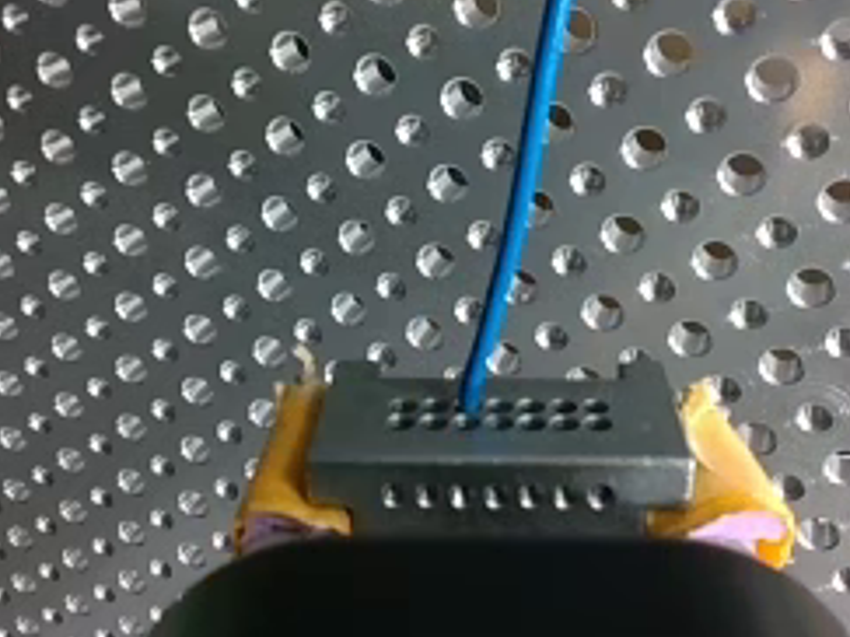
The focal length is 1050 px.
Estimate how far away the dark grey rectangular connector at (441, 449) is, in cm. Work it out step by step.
Physical size ~ 4.2 cm
Edge pixels: (309, 451), (686, 447)
Apparent size = sqrt((686 - 309)**2 + (451 - 447)**2) = 377 px
Distance = focal length * physical size / apparent size = 1050 * 4.2 / 377 = 11.7 cm
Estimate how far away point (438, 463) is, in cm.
11.4
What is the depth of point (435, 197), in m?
0.236
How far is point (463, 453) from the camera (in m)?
0.115
